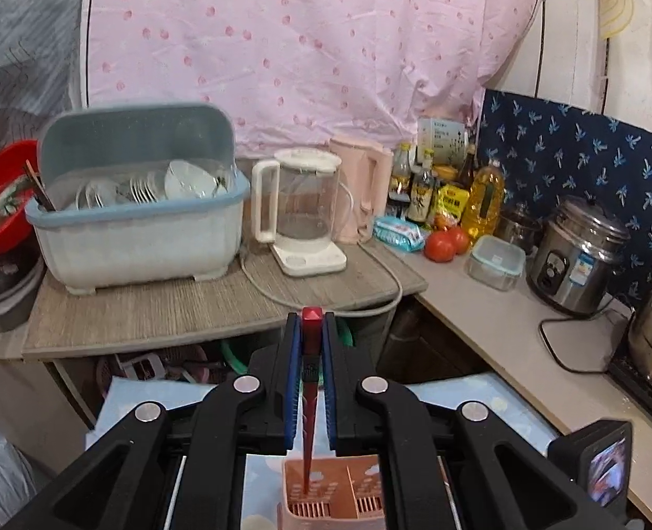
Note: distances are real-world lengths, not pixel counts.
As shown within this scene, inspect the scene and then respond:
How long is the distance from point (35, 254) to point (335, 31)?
2.879 feet

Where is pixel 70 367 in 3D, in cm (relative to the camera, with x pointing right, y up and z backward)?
(-48.6, -21.3, -45.9)

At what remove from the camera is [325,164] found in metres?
0.586

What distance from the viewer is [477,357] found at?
585 mm

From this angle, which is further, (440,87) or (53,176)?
(440,87)

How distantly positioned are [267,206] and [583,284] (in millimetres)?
762

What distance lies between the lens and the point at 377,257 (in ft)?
2.475

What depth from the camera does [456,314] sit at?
642 mm

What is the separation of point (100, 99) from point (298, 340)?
71.5 cm

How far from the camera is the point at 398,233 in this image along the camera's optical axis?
86.3 centimetres

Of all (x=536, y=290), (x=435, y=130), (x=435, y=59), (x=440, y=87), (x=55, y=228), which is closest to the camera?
(x=55, y=228)

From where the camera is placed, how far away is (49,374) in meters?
0.425

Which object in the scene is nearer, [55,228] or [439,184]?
[55,228]

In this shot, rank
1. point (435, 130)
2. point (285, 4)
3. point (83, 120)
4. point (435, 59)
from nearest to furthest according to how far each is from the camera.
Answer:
1. point (83, 120)
2. point (285, 4)
3. point (435, 59)
4. point (435, 130)

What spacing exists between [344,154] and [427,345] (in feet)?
1.816

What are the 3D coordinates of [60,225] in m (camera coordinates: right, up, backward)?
(-0.398, 0.050, -0.363)

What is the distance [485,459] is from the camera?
5.2cm

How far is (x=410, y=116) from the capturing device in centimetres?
97.2

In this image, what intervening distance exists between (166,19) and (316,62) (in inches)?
15.02

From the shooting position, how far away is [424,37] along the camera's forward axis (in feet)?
2.614

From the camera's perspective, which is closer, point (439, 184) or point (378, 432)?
point (378, 432)

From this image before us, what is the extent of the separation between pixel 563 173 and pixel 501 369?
0.729 m

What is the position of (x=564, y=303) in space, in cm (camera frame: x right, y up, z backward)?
(60.0, -10.9, -64.8)
